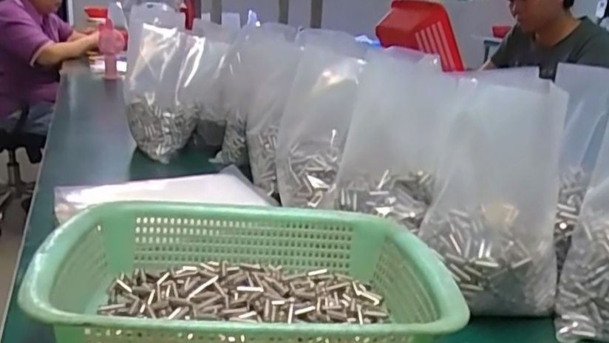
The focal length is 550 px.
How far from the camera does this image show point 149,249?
50.9cm

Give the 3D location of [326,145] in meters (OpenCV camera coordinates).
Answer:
(0.028, -0.033, 0.698)

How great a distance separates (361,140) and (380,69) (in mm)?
78

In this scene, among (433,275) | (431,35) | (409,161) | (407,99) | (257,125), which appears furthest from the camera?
(431,35)

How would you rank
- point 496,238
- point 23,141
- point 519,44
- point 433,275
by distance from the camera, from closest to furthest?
1. point 433,275
2. point 496,238
3. point 519,44
4. point 23,141

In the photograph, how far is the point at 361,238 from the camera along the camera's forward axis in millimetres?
534

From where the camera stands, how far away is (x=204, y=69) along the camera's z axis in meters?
0.906

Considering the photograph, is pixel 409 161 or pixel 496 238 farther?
pixel 409 161

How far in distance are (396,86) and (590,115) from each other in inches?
7.64

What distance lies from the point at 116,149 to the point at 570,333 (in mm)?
752

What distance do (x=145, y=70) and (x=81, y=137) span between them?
0.208 meters

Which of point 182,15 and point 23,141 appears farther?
point 23,141

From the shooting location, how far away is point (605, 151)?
1.638 ft

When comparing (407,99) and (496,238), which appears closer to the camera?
(496,238)

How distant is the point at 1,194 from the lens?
2.308 m

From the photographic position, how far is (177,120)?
89.5 centimetres

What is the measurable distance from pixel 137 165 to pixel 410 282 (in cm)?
59.5

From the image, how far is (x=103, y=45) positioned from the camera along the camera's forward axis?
1642 millimetres

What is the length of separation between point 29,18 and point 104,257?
1.612 m

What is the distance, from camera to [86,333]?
325mm

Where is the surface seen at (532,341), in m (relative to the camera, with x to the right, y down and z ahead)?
(0.208, 0.155, 0.503)

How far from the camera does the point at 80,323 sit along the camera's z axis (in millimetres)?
312

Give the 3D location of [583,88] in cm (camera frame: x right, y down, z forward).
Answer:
(28.4, -8.5, 56.1)
